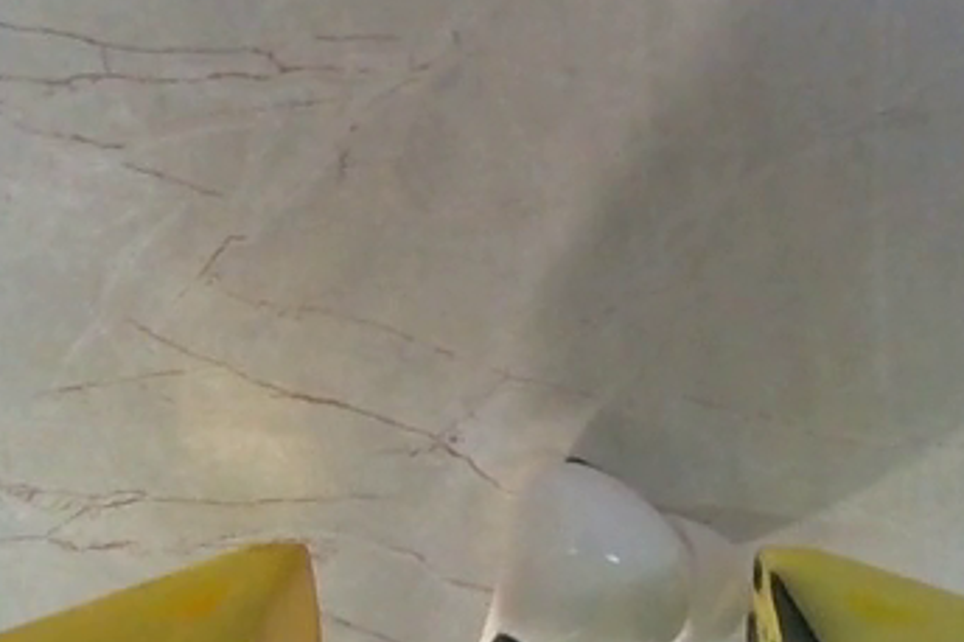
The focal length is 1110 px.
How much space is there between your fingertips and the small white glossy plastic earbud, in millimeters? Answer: 7 millimetres
